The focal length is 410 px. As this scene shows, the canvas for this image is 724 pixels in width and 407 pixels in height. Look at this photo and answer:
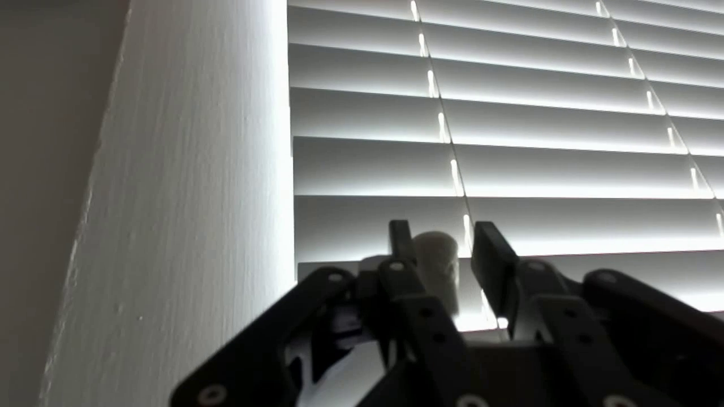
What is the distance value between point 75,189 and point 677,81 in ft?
1.741

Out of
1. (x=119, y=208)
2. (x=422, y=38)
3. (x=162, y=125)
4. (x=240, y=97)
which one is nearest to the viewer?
(x=119, y=208)

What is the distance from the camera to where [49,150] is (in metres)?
0.274

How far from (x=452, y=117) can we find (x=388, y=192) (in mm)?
90

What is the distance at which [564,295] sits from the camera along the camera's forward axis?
109mm

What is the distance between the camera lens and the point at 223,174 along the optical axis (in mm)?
292

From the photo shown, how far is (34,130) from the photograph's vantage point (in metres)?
0.280

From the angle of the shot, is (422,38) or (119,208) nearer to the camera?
(119,208)

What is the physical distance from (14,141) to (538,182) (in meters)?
0.359

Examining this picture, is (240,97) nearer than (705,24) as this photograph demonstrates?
Yes

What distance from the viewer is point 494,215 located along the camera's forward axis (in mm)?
279

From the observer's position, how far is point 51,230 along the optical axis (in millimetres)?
250

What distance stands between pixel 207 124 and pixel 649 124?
1.232 ft

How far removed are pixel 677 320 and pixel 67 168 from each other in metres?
0.322

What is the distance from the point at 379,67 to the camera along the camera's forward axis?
32.4 centimetres

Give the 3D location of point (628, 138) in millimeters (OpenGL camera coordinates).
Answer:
(225, 57, -353)

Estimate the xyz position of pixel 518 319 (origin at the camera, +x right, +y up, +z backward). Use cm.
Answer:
(4.6, -3.4, -12.2)

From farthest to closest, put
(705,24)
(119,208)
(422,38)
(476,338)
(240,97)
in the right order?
(705,24) > (422,38) > (240,97) > (119,208) > (476,338)

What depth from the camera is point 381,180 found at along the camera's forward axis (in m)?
0.271

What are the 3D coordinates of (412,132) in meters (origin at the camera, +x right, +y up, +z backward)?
(0.035, 0.052, -0.298)

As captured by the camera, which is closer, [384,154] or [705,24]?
[384,154]

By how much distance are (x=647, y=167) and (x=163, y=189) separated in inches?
14.60

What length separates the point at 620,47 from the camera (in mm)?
420
